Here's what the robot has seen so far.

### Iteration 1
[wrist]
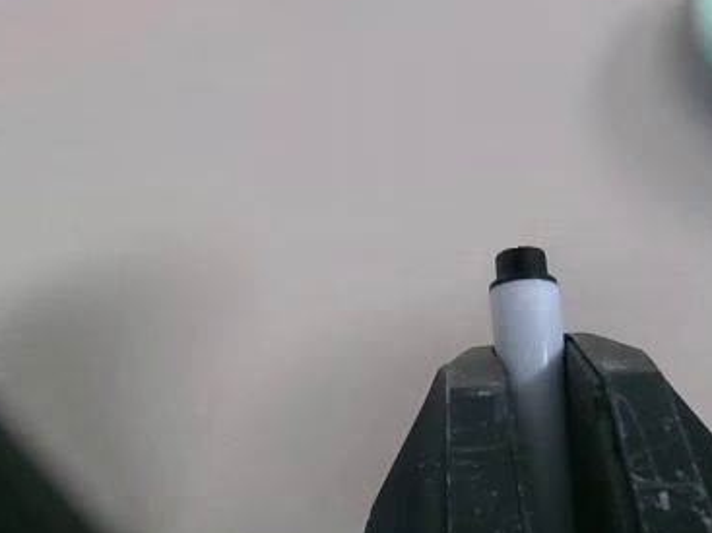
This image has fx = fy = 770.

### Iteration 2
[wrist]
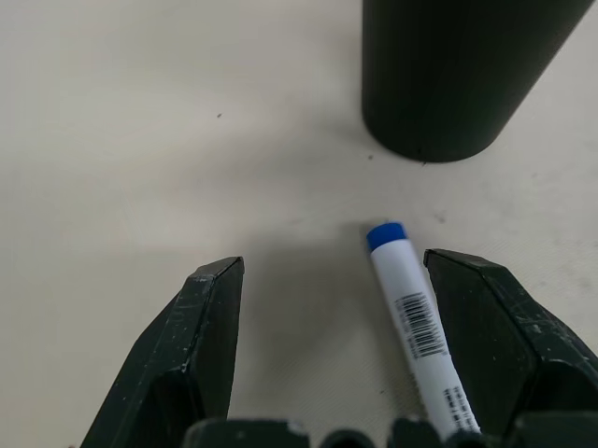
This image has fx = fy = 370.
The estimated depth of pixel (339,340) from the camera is 12.3 centimeters.
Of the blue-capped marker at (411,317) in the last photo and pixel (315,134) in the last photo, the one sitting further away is pixel (315,134) in the last photo.
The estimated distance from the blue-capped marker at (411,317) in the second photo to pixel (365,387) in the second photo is 2.7 centimeters.
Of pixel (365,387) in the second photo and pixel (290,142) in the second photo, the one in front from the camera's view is pixel (365,387) in the second photo.
